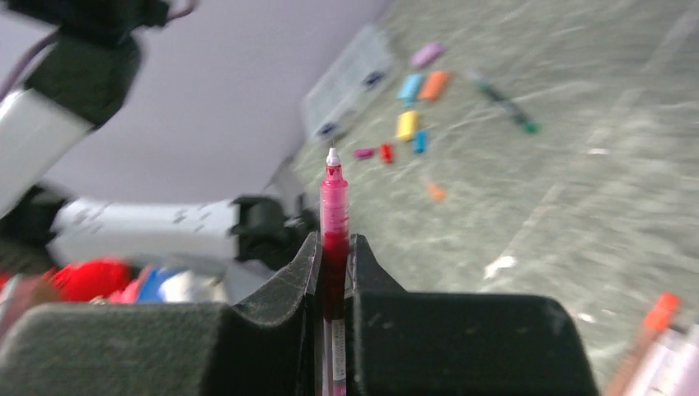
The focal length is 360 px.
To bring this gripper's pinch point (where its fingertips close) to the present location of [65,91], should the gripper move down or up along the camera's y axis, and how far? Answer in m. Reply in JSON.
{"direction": "up", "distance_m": 0.099}

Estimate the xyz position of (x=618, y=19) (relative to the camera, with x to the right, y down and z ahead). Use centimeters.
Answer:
(25.1, -16.9, 33.8)

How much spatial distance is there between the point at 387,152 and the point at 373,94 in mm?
131

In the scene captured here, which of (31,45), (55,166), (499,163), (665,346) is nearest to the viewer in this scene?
(665,346)

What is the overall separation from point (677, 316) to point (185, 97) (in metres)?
0.71

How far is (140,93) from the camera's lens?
0.61 m

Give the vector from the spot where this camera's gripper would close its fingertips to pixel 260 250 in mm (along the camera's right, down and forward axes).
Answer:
(-117, 50, 308)

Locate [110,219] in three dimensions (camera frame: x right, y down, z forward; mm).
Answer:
(-291, 27, 421)

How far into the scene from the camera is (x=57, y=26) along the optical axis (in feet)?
0.81

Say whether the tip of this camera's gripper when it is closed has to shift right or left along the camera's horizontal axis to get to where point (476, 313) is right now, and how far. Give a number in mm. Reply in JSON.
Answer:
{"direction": "right", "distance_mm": 17}

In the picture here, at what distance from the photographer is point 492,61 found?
1.442 feet

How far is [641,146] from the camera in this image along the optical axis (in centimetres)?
28.6

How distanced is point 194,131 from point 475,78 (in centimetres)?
51.0

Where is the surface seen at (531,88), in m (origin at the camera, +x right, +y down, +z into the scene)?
(0.189, -0.116, 0.383)

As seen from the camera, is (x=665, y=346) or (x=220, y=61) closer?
(x=665, y=346)

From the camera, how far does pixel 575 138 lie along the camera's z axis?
1.079 ft

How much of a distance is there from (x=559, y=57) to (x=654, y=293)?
0.810 feet

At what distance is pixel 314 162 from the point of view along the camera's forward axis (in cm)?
68.8

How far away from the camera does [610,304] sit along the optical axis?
26.5 cm

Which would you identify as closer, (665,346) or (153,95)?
(665,346)

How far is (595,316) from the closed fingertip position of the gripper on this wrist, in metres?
0.23

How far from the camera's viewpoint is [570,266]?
29.4 cm

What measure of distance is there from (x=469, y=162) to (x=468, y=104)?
8.2 cm

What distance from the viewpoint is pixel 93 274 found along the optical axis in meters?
1.13

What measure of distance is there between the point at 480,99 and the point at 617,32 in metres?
0.14

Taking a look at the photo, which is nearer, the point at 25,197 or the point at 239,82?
the point at 25,197

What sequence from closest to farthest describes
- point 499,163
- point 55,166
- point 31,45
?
point 499,163, point 31,45, point 55,166
